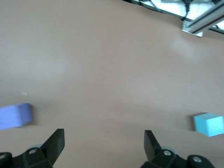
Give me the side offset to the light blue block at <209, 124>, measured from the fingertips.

33.2 cm to the right

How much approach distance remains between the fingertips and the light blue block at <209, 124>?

about 27.8 cm

